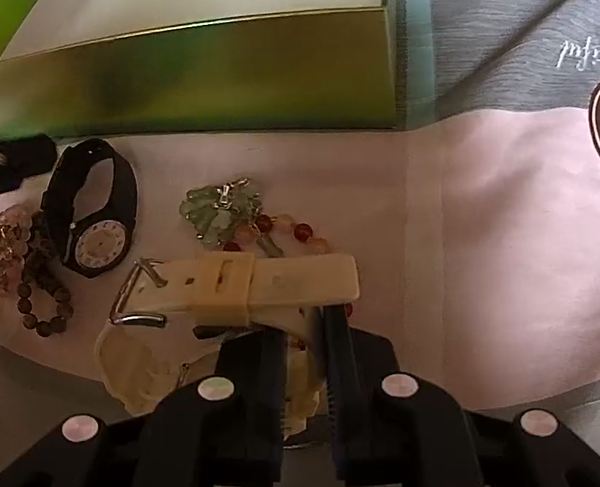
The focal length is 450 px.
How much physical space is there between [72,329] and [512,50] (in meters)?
0.265

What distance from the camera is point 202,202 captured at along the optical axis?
8.25 inches

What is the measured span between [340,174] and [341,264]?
0.325ft

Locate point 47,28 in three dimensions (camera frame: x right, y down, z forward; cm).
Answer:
(-20.6, -16.6, 29.2)

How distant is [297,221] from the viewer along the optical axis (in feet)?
0.647

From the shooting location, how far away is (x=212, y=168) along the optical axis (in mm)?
217

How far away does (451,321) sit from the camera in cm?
16.7

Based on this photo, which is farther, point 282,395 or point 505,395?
point 505,395

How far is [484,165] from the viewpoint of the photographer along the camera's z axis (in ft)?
0.615

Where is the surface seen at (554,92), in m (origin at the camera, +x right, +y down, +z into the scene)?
(0.130, -0.073, 0.194)

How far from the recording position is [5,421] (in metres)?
0.186

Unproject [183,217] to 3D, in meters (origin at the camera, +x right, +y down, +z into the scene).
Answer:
(-0.055, -0.012, 0.210)

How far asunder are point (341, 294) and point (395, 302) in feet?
0.263

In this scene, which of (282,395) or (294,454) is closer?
(282,395)

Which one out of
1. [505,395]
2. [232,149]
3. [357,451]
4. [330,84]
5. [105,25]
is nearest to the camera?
[357,451]

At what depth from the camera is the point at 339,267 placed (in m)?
0.108

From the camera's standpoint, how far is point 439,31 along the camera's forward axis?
0.740ft

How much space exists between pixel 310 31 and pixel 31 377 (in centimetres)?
20.9

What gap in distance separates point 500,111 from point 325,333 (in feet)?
0.501

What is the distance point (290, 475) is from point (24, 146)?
174 mm

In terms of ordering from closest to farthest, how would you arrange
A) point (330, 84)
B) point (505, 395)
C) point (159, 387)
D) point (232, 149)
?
point (159, 387), point (505, 395), point (330, 84), point (232, 149)

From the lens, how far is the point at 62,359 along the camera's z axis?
194mm

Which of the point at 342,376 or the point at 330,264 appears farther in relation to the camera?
the point at 330,264
